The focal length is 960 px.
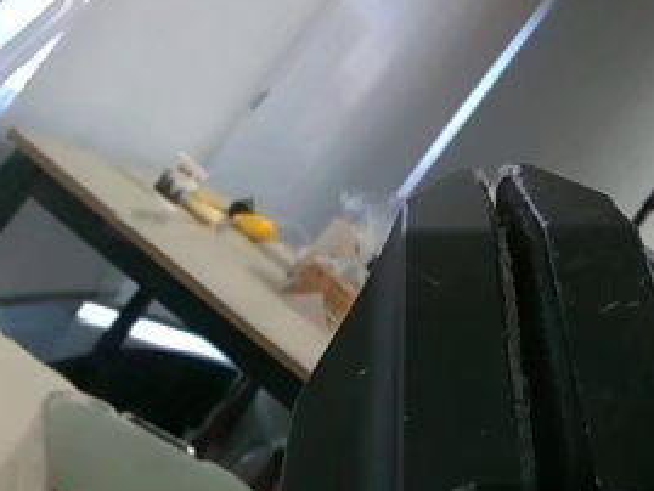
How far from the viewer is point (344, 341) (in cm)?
7.3

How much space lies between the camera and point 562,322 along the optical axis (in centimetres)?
6.6

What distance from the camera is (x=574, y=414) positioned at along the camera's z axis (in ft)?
0.201

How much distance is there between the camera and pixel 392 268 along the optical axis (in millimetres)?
74

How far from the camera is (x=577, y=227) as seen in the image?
0.245ft

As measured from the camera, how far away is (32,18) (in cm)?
56.6
